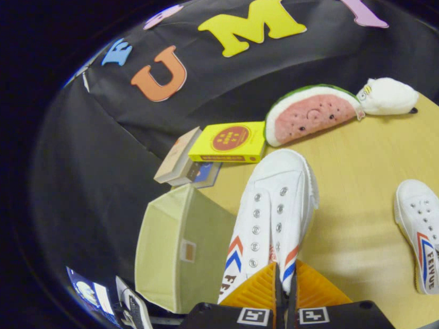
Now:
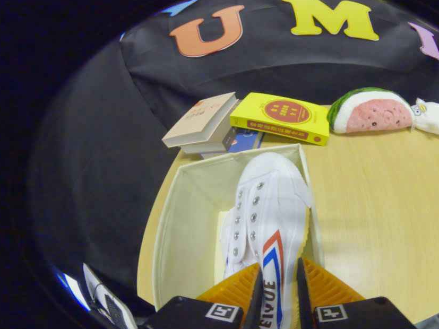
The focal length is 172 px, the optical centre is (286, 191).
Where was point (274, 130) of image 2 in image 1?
[220, 159]
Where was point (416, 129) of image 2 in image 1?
[368, 116]
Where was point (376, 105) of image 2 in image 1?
[296, 109]
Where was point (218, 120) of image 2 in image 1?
[185, 158]
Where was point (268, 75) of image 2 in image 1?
[223, 102]
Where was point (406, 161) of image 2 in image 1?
[345, 160]
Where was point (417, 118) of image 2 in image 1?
[363, 103]
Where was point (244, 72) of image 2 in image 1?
[205, 104]
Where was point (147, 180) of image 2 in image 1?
hidden
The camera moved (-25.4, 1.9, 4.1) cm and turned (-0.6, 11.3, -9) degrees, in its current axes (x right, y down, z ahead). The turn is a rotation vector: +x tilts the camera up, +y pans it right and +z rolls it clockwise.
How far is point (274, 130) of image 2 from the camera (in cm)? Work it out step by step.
Match in image 1: (220, 159)
Lens distortion: too large to triangulate
Depth by eye ≈ 41.6 cm
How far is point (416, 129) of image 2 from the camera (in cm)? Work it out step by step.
Match in image 1: (368, 116)
Lens distortion: too large to triangulate
Depth by eye ≈ 44.7 cm
